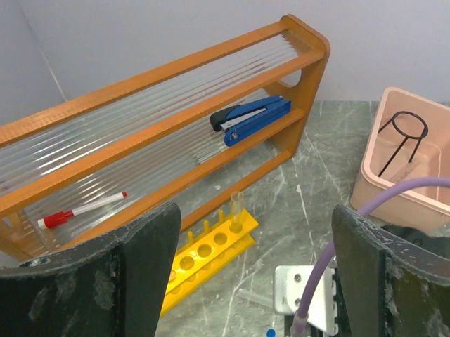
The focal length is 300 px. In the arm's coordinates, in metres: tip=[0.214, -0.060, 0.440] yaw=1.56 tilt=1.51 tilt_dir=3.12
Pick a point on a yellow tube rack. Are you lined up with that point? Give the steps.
Yellow tube rack: at (210, 249)
Where the gripper would land if it went straight down: (225, 333)
Gap right in the image ≈ -0.037 m
Gap up in the image ≈ 0.109 m
Image right, in the arm's axes = (cos(yaw), sin(yaw)) = (cos(1.56), sin(1.56)) = (0.011, 1.000)
Image up, in the arm's axes = (-sin(yaw), cos(yaw)) = (-1.000, 0.011)
Move = gap right · image right + gap up · image up = -0.037 · (0.011, 1.000) + 0.109 · (-1.000, 0.011) = (-0.109, -0.036) m
Target = tip + move = (0.214, -0.060) + (-0.109, -0.036) = (0.105, -0.096) m
Length of the move = √((-0.109)² + (-0.036)²) = 0.115 m
Lined up (within 0.02 m)? 0.115 ≥ 0.02, so no
